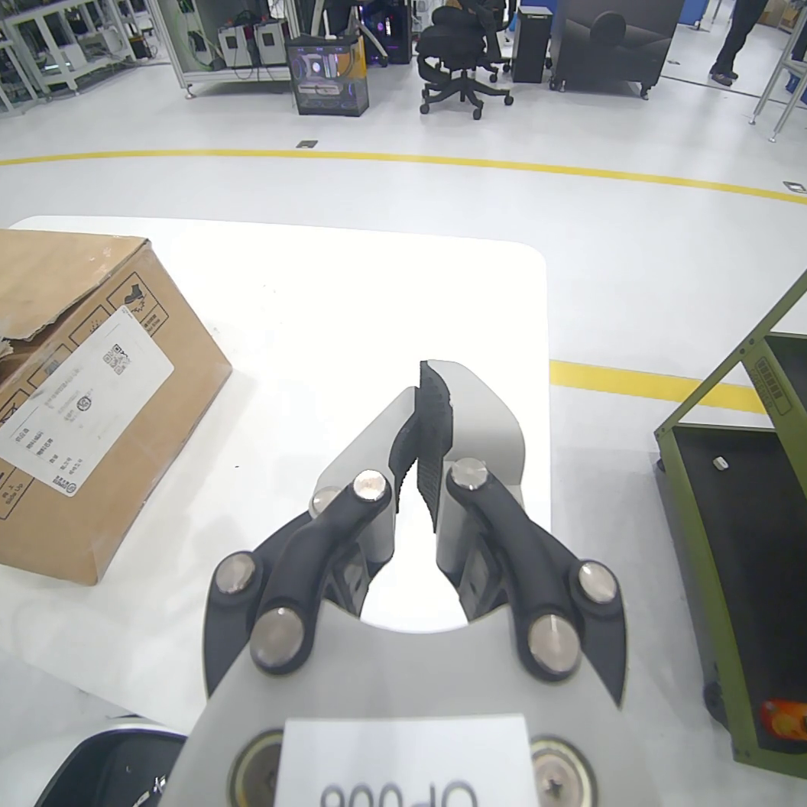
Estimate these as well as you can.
To reach the green-framed cart, which vertical direction in the picture must the box near (92, 374) travel?
down
Toward the white label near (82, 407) in the image: is the green-framed cart moved up or down?
up
quick one: does the box near (92, 374) move right or left to get to the green-framed cart?
right
To end up at the white label, does the orange bottle have to move farther from the camera or closer to it?
closer
Is the orange bottle positioned on the right or on the left of the box near (92, 374), as seen in the image?
right
In this image, would the white label be right or left of the green-framed cart?
left
In the image, to move the orange bottle to the white label, is the direction down or up?
up
If the box near (92, 374) were pushed to the green-framed cart, would it move closer to the viewer or farther from the viewer?
farther
